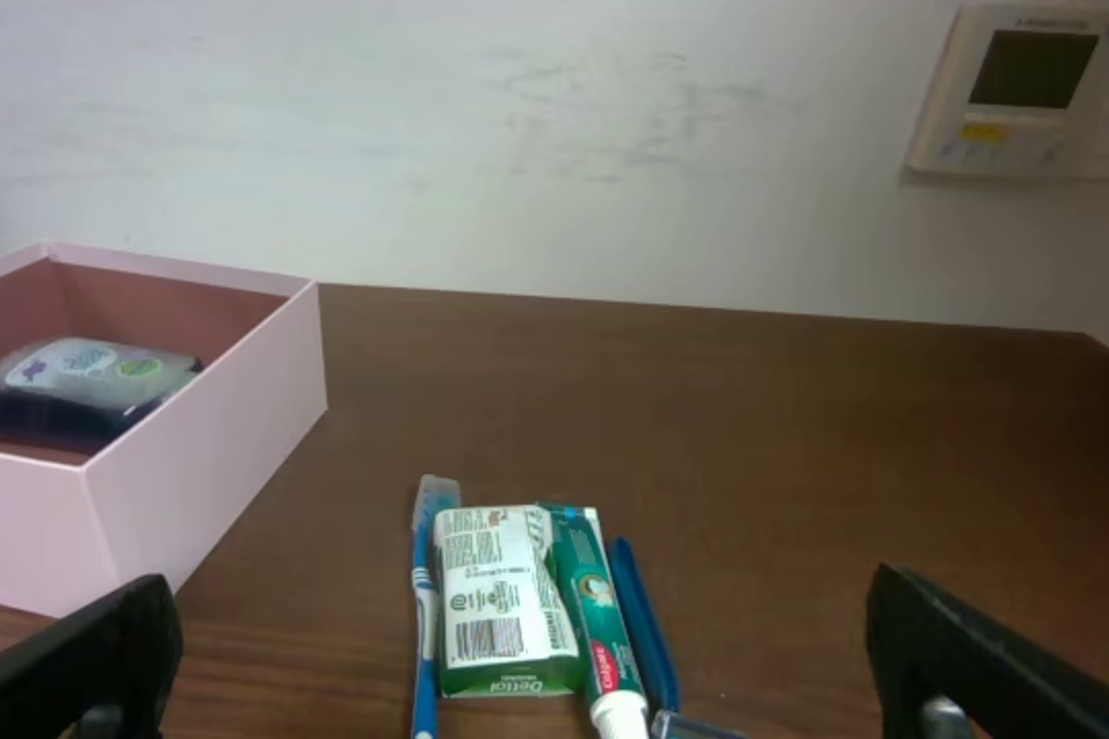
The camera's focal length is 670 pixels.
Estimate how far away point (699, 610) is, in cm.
31.2
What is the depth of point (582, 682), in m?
0.261
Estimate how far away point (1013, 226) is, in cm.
58.9
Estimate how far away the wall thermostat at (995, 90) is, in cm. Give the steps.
Actual size: about 14.1 cm
Edges: (933, 89), (1107, 94)
Apparent size = sqrt((1107 - 933)^2 + (94 - 89)^2) = 174 px
Distance from the camera = focal length * actual size / apparent size = 670 * 14.1 / 174 = 54.3 cm
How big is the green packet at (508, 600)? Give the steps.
Actual size: about 8.3 cm
Edges: (505, 508), (512, 695)
Apparent size = sqrt((512 - 505)^2 + (695 - 508)^2) = 187 px
